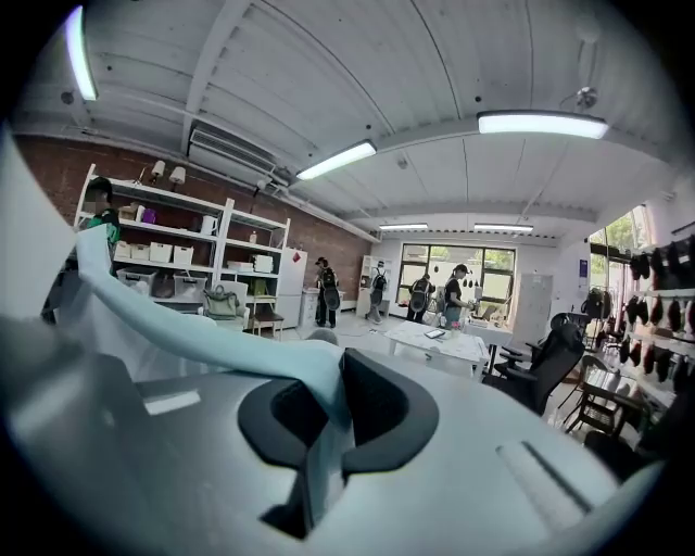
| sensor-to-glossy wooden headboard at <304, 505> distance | not in view |
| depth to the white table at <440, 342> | 1.14m |
